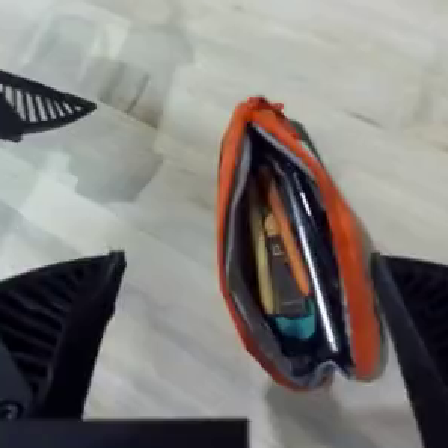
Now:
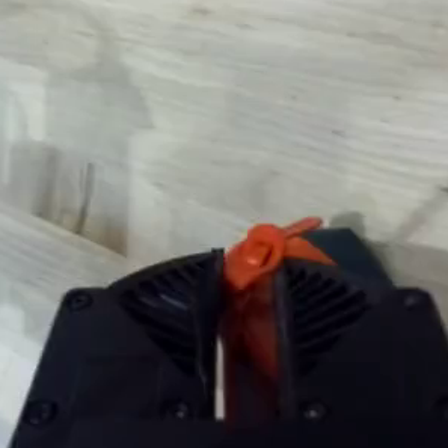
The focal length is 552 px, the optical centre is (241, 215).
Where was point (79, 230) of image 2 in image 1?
[128, 111]
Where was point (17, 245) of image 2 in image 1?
hidden
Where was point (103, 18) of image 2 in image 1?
[177, 0]
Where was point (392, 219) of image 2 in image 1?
[324, 126]
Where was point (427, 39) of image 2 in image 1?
[355, 44]
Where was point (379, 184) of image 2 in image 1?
[318, 108]
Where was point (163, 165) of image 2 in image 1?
[196, 82]
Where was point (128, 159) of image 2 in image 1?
[174, 76]
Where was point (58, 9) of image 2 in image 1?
out of view
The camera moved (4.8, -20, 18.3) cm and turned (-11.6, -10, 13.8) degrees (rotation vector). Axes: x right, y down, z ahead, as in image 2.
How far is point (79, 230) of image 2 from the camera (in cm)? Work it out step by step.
Match in image 1: (128, 111)
Lens distortion: small
With the camera's turn undone = (128, 111) rotated by (11.6, 10, -13.8) degrees = (186, 14)
Shift in y = 14 - 230 = -216 px
Pixels from centre = 14 - 215 = -201 px
Depth = (focal length * move down - pixels from centre * move ahead) / shift = (552 * (-20) - (-201) * 18.3) / (-216) = (-11040 - (-3678.3)) / (-216) = -7361.7 / (-216) = 34.1 cm
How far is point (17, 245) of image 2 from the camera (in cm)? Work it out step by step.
Match in image 1: hidden, so can't triangulate
Depth ≈ 36.5 cm
